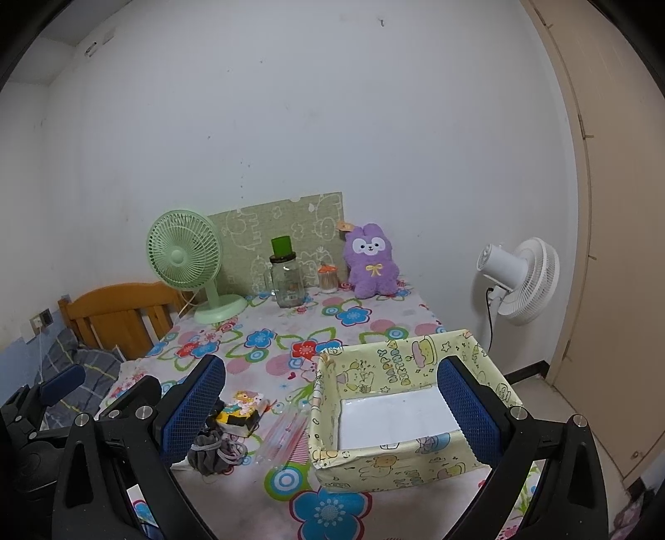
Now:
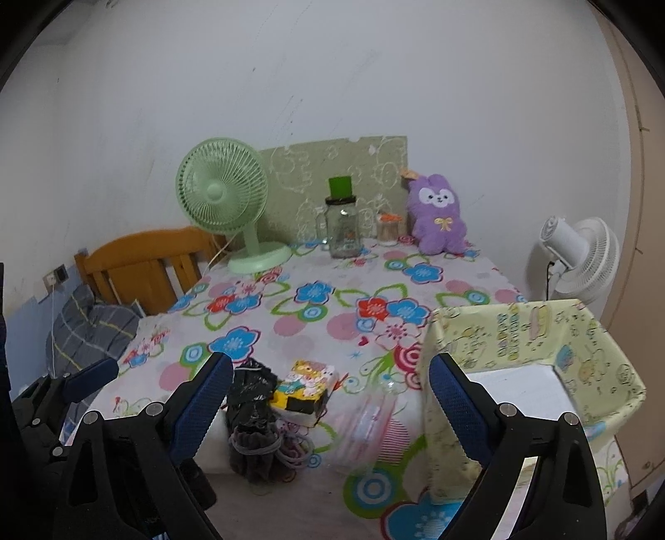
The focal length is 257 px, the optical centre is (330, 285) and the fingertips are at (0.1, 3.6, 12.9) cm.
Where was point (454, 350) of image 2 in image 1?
[347, 379]
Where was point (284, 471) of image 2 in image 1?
[224, 466]
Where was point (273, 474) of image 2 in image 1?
[216, 467]
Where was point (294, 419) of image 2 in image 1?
[234, 431]
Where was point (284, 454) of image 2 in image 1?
[225, 454]
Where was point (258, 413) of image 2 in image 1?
[207, 424]
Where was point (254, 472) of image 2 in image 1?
[202, 465]
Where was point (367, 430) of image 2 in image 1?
[279, 438]
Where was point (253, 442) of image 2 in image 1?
[200, 441]
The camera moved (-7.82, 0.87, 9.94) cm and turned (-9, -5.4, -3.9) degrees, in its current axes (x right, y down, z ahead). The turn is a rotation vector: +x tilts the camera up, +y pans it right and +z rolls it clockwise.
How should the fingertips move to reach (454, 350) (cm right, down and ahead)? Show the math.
Same point in image 1: (347, 379)
Lens distortion: too large to triangulate
Depth ~ 22.9 cm
Right of the camera ~ 12.4 cm
Down from the camera ~ 6.6 cm
From the fingertips = (right, down, depth) - fingertips = (12.4, 6.6, 22.9) - (0.1, 3.6, 12.9) = (12.3, 3.0, 10.0) cm
Would closing now pinch that exact spot? no
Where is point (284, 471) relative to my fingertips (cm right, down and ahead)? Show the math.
Same point in image 1: (224, 466)
Lens distortion: too large to triangulate
Depth ~ 17.5 cm
Right of the camera ~ -4.0 cm
Down from the camera ~ 16.0 cm
From the fingertips = (right, down, depth) - fingertips = (-4.0, 16.0, 17.5) - (0.1, 3.6, 12.9) = (-4.1, 12.4, 4.6) cm
Would closing now pinch that exact spot? no
